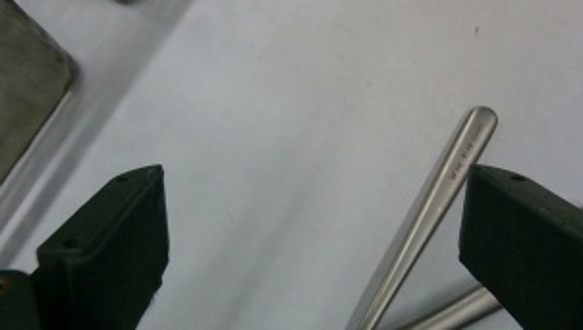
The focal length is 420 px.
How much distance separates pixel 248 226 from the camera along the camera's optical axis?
0.179 m

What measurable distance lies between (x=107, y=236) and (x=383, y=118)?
144 mm

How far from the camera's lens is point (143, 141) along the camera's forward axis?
18.6 cm

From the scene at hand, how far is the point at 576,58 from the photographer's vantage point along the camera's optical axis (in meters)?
0.196

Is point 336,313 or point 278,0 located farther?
point 278,0

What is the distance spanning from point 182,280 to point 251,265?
3.0cm

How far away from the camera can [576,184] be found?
184 mm

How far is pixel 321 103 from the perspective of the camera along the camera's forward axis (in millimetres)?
191

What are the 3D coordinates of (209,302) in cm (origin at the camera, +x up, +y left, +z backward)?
(-5.7, 3.4, -17.3)

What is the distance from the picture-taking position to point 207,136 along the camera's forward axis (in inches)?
7.36

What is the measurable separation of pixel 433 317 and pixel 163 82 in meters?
0.155

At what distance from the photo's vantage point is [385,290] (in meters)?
0.174

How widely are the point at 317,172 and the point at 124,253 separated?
0.387 ft

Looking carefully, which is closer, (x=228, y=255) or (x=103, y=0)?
(x=228, y=255)

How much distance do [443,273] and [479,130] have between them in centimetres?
6.5

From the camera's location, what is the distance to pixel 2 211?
0.179 metres

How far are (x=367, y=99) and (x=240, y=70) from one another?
0.197 feet

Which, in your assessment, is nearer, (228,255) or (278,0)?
(228,255)

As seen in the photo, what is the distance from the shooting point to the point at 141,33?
19.6cm

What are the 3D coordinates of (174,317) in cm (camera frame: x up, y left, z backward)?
(-6.3, 4.8, -17.1)

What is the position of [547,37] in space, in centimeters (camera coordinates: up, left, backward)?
(6.0, -12.0, -19.8)
